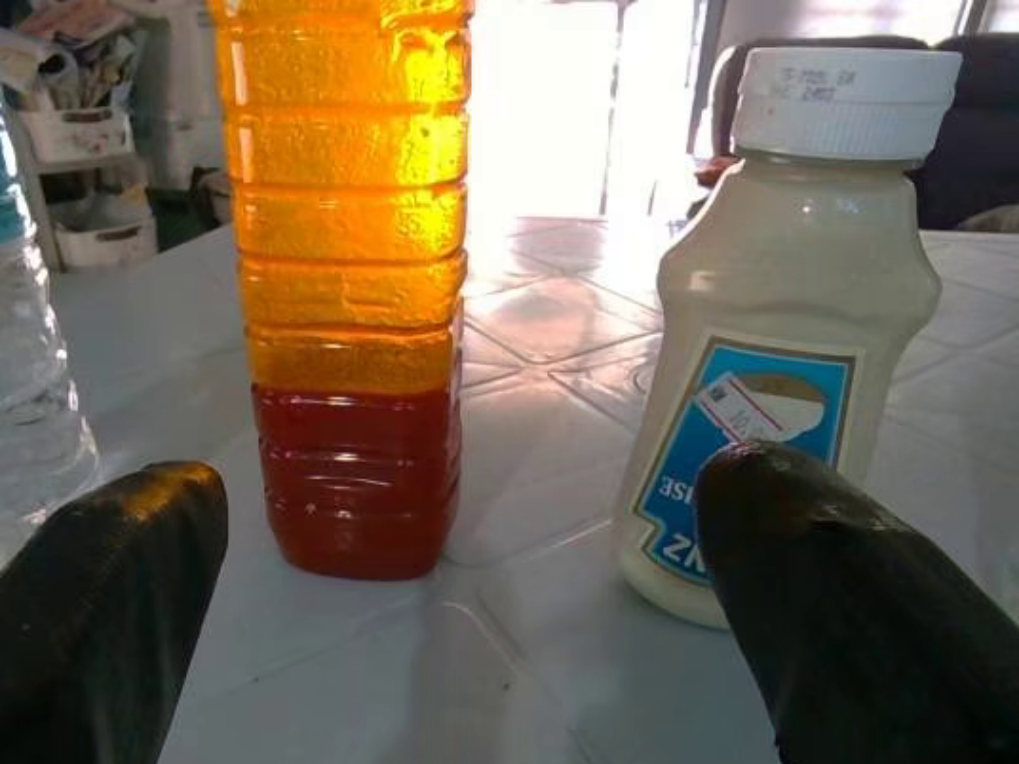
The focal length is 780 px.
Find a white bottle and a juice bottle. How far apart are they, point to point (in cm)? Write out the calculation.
White bottle: at (782, 343), depth: about 17.0 cm
Juice bottle: at (352, 286), depth: about 18.6 cm
Offset in the image plane: about 9.7 cm
Depth offset = 18.6 - 17.0 = 1.6 cm
Straight-line distance = sqrt(offset in the image plane^2 + depth offset^2) = sqrt(9.7^2 + 1.6^2) = 9.8 cm
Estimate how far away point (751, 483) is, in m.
0.086
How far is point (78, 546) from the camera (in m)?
0.070
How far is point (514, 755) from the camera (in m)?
0.173
